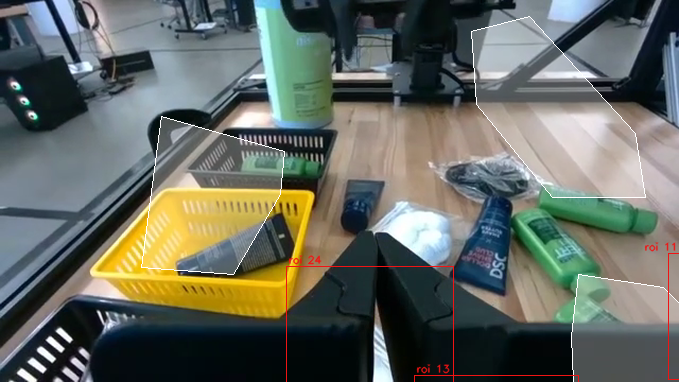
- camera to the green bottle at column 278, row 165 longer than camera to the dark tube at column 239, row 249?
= yes
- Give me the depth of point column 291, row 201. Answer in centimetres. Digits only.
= 32.5
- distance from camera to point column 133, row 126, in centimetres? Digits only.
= 277.6
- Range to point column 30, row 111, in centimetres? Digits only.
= 267.6
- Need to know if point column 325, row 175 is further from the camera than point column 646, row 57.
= no
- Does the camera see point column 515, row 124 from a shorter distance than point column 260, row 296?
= no
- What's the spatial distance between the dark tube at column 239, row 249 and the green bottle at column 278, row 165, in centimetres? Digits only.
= 15.0
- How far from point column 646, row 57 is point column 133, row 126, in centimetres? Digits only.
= 313.8
